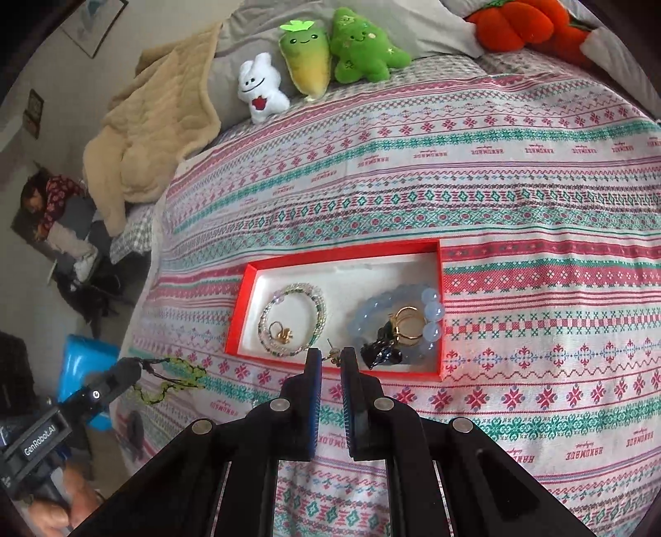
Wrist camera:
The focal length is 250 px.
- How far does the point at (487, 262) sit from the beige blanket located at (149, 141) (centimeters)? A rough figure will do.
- around 109 cm
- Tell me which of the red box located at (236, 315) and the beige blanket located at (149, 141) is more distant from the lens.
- the beige blanket
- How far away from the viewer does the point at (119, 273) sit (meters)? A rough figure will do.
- around 1.45 m
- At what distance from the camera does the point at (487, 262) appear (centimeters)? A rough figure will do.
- around 20 cm
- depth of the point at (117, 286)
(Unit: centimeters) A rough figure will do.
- around 149 cm
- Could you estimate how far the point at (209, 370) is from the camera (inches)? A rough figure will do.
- around 11 in
